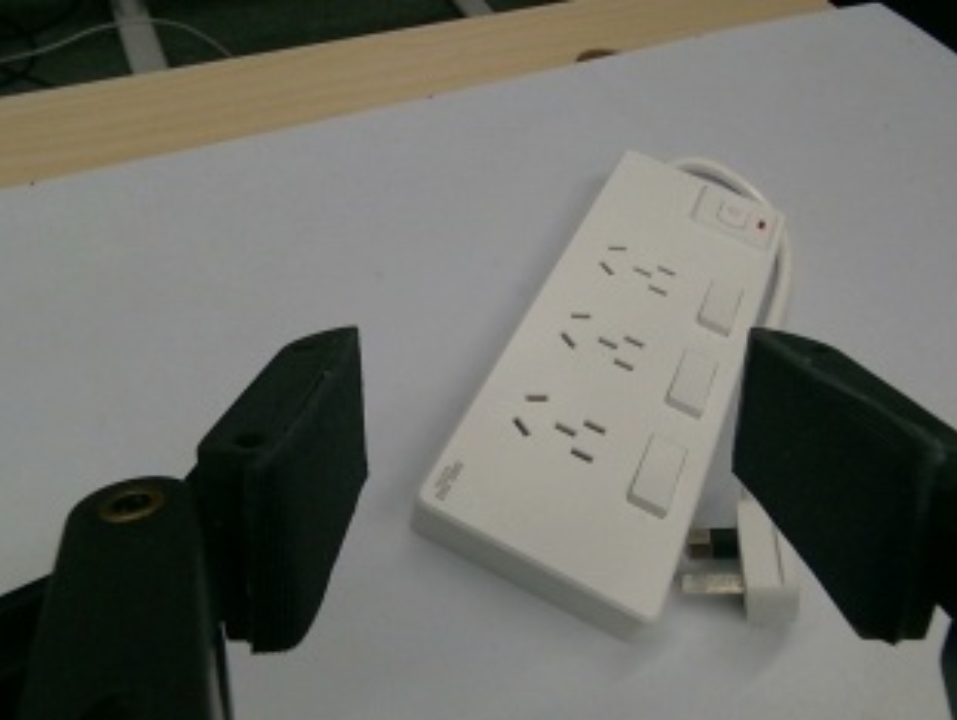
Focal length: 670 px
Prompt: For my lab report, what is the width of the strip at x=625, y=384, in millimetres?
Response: around 83 millimetres

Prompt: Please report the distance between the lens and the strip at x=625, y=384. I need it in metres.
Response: around 0.25 metres

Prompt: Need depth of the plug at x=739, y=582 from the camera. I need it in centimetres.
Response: around 23 centimetres

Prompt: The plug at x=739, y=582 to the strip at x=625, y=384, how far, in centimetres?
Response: around 8 centimetres

